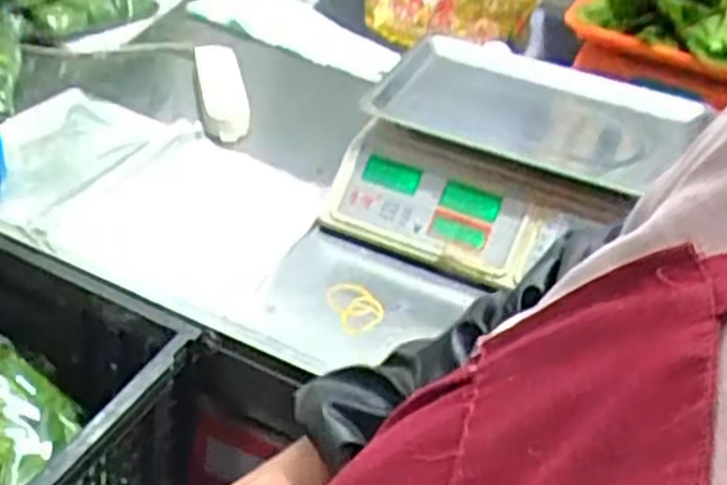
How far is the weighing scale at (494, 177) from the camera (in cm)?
93.3
